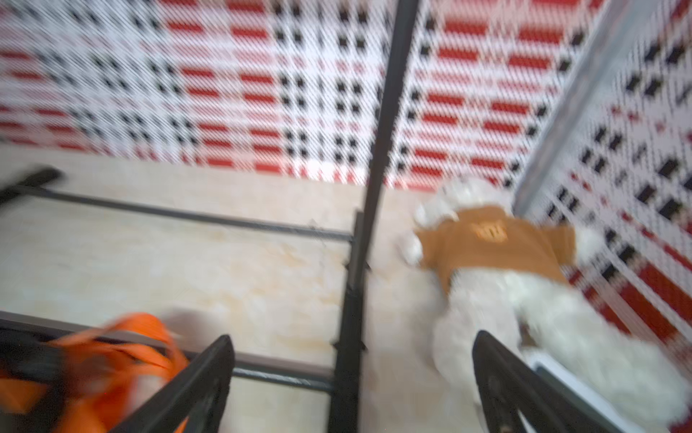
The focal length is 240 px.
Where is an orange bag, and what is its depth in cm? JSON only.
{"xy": [94, 412], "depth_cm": 18.2}
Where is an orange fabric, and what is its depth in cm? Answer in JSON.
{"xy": [491, 239], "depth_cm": 27.7}
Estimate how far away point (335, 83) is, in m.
0.459
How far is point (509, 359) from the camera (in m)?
0.075
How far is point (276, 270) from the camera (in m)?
0.334
